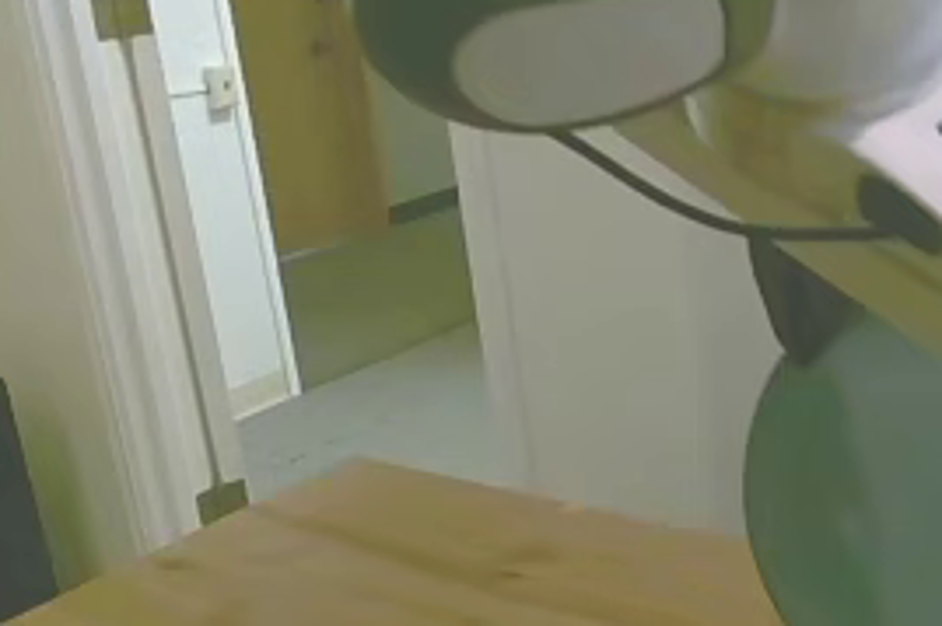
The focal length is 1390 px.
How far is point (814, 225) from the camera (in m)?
0.49
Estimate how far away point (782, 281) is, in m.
0.56
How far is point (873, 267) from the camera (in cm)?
48.0
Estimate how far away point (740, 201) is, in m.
0.52
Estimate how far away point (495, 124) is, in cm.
37.0
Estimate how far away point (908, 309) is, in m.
0.48
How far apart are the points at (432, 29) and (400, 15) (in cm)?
0.9
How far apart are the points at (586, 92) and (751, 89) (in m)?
0.07
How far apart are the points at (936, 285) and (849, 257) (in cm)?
3.9
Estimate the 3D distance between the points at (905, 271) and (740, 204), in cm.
7.8
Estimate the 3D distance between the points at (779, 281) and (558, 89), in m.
0.22
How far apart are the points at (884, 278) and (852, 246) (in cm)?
1.5
